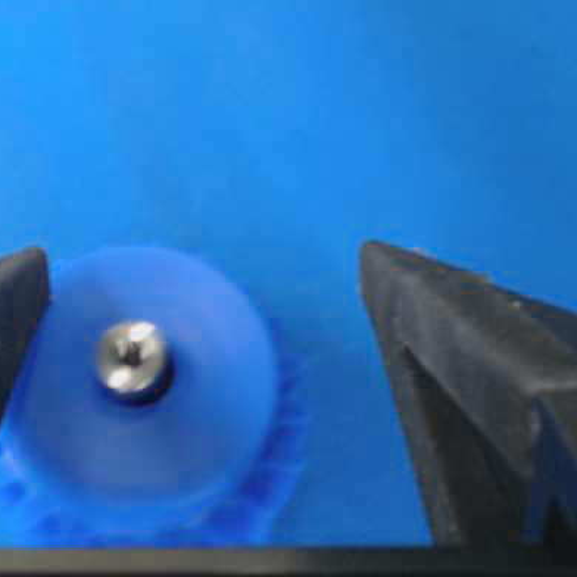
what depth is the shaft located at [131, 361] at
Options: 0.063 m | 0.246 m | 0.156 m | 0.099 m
0.156 m
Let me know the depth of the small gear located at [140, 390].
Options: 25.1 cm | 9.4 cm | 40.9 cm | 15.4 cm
15.4 cm
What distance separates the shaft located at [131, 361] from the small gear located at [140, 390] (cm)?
0.5 cm
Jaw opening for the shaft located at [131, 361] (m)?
0.012 m
